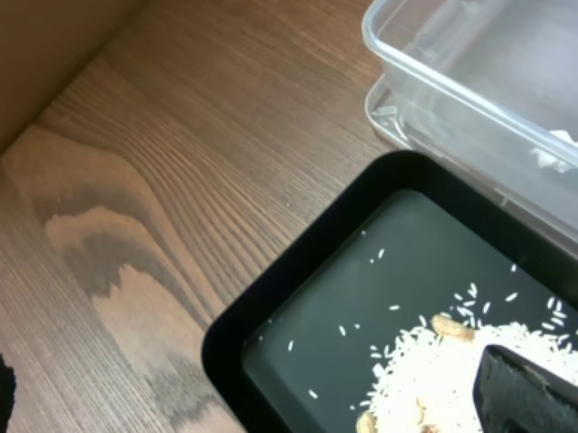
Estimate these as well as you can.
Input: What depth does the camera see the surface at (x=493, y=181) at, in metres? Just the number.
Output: 0.312
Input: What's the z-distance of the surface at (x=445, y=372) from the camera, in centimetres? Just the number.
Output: 28.9
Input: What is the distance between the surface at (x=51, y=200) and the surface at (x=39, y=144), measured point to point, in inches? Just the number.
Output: 2.8
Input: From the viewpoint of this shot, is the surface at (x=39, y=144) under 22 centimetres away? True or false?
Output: false
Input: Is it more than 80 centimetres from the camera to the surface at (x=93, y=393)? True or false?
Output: false
